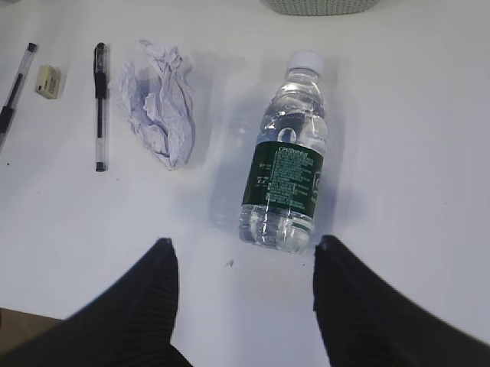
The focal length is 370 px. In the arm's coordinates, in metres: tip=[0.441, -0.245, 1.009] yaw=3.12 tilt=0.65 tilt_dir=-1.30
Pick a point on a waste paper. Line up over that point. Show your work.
Waste paper: pixel (162, 104)
Where the gripper would land: (286, 243)
Gap right in the image: about -0.111 m
Gap up in the image: about 0.126 m
Image right, in the arm's axes = (cos(yaw), sin(yaw)) = (cos(3.12), sin(3.12)) = (-1.000, 0.022)
Image up, in the arm's axes = (-sin(yaw), cos(yaw)) = (-0.022, -1.000)
Move = gap right * image right + gap up * image up = -0.111 * (-1.000, 0.022) + 0.126 * (-0.022, -1.000) = (0.108, -0.128) m
New position = tip + move = (0.441, -0.245) + (0.108, -0.128) = (0.549, -0.373) m
Distance to move = sqrt(0.108^2 + (-0.128)^2) = 0.167 m
Lined up before the move (within 0.02 m)? 0.167 >= 0.02, so no
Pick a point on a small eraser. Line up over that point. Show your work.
Small eraser: pixel (48, 80)
Where the gripper would land: (286, 243)
Gap right in the image: about -0.260 m
Gap up in the image: about 0.177 m
Image right, in the arm's axes = (cos(yaw), sin(yaw)) = (cos(3.12), sin(3.12)) = (-1.000, 0.022)
Image up, in the arm's axes = (-sin(yaw), cos(yaw)) = (-0.022, -1.000)
Move = gap right * image right + gap up * image up = -0.260 * (-1.000, 0.022) + 0.177 * (-0.022, -1.000) = (0.256, -0.183) m
New position = tip + move = (0.441, -0.245) + (0.256, -0.183) = (0.697, -0.428) m
Distance to move = sqrt(0.256^2 + (-0.183)^2) = 0.315 m
Lined up before the move (within 0.02 m)? 0.315 >= 0.02, so no
